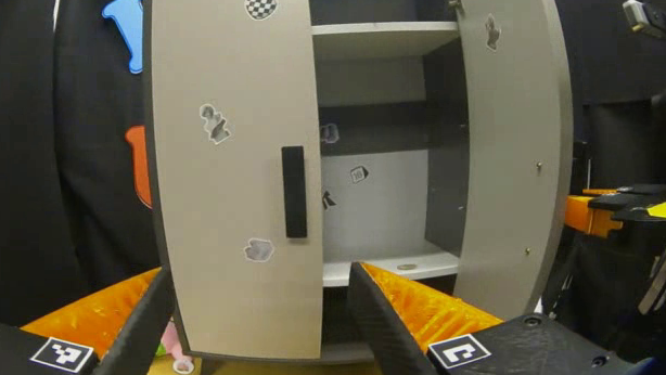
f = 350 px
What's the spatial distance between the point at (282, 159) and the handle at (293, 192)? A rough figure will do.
5 cm
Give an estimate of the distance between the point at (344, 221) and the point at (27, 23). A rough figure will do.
106 cm
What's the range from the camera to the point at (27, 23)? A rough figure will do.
58 cm
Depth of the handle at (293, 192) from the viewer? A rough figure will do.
45 cm
